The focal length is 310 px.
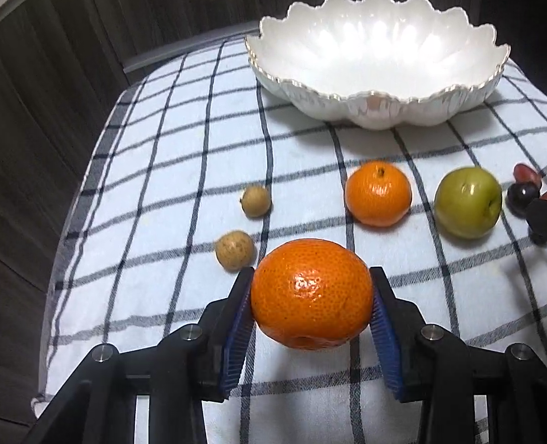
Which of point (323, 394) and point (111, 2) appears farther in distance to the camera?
point (111, 2)

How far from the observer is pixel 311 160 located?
0.853 ft

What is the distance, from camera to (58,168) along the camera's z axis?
0.860 meters

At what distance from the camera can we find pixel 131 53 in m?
0.652

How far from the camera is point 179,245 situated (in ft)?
0.766

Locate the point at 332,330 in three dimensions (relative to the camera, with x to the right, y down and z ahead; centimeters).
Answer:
(1.7, 3.3, 8.9)

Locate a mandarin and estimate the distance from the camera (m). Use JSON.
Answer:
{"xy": [312, 294], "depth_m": 0.091}

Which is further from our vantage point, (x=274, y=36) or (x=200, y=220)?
(x=274, y=36)

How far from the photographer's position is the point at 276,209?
0.777ft

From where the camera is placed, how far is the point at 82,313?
8.31 inches

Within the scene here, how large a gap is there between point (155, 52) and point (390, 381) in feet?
2.725

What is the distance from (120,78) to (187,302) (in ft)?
2.488

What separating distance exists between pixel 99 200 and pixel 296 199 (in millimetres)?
205

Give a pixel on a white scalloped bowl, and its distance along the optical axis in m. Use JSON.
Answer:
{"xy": [380, 101], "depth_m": 0.196}

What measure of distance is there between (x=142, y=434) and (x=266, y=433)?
85mm

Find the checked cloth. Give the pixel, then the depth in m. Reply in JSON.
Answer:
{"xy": [164, 157], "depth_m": 0.300}

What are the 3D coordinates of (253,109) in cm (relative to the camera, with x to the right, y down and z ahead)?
(-2.4, -12.2, 32.0)

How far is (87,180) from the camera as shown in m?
0.302

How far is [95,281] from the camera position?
22.7cm

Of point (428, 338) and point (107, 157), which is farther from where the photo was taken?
point (107, 157)
